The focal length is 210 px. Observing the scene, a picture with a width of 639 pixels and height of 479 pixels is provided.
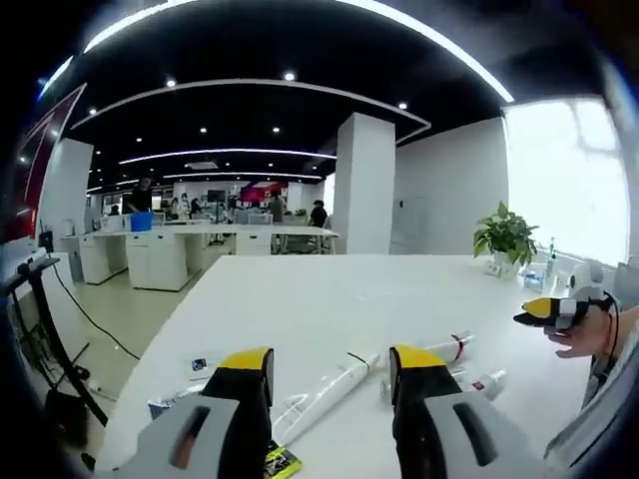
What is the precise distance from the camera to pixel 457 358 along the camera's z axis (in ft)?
0.89

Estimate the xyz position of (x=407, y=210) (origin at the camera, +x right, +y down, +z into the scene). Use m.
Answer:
(1.388, -0.745, 3.471)

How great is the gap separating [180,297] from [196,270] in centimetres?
93.0

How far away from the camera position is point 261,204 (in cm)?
464.3

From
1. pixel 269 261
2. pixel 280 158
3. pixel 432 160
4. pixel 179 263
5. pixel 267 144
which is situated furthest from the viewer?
pixel 280 158

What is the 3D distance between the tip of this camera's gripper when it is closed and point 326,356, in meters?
0.21

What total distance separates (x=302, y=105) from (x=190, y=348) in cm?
340.4

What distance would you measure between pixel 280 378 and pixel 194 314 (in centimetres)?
25.9

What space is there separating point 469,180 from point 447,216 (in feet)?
2.04

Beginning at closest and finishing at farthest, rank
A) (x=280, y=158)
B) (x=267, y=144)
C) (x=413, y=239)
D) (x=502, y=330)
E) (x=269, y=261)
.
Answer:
(x=502, y=330)
(x=269, y=261)
(x=413, y=239)
(x=267, y=144)
(x=280, y=158)

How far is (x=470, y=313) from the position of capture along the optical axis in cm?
44.9

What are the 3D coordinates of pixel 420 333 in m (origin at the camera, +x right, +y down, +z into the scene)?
(0.185, 0.163, 0.374)

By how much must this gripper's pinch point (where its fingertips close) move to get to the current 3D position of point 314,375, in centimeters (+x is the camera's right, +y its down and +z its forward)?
(-1.8, 12.1, 13.4)

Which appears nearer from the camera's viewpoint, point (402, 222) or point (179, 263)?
point (179, 263)

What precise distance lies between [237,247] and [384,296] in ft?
6.48

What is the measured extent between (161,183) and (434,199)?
6745mm

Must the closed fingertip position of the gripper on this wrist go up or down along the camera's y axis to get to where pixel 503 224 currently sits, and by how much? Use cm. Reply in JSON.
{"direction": "up", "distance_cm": 19.7}

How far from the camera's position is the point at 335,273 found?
783 millimetres

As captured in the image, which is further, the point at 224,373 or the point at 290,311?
the point at 290,311

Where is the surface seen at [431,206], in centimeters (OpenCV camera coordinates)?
(158.5, -71.5, 291.8)

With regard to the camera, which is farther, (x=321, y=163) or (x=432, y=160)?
(x=321, y=163)

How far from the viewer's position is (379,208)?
9.456 feet

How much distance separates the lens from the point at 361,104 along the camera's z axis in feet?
8.17

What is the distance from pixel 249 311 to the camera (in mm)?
429

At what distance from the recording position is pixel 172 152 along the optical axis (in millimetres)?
3508

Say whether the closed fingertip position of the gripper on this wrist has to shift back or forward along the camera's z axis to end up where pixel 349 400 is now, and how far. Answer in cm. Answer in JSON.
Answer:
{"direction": "forward", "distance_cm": 8.9}

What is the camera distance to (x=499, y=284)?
0.69 m
